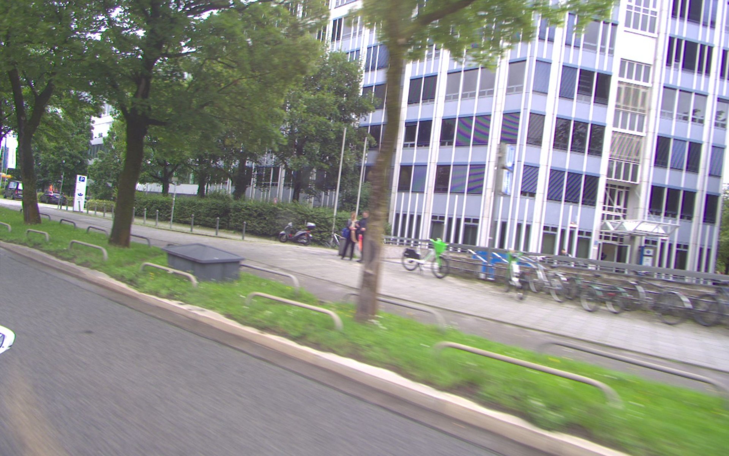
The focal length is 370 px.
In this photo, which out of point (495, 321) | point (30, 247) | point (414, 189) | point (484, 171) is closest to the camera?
point (495, 321)

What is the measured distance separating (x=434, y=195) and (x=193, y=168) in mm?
20164

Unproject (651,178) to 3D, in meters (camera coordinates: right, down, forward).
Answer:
(18.45, -3.72, 24.22)

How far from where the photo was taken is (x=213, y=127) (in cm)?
998

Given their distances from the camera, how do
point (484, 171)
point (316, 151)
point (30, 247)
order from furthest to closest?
point (484, 171) > point (316, 151) > point (30, 247)

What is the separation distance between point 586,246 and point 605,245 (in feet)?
15.5

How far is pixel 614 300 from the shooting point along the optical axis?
346 inches

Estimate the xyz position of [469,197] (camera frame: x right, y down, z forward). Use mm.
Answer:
(6786, -2572, 24688)

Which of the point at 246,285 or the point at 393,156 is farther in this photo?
the point at 246,285

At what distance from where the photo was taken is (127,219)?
33.1 ft

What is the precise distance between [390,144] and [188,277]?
480 cm

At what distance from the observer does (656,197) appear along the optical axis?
24.4m

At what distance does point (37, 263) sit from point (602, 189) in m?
27.5

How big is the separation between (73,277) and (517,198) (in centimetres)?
2187

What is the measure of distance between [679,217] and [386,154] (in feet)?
91.5

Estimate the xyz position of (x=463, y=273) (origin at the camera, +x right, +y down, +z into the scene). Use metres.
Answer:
(3.23, 1.13, 12.40)

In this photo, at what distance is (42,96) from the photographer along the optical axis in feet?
49.1

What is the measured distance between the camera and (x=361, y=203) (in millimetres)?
26907

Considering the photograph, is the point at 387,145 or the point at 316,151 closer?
the point at 387,145

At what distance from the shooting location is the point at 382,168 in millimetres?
5534

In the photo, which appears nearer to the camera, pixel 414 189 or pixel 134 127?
pixel 134 127

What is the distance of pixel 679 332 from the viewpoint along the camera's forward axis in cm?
767

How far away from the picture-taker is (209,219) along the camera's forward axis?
26845 mm
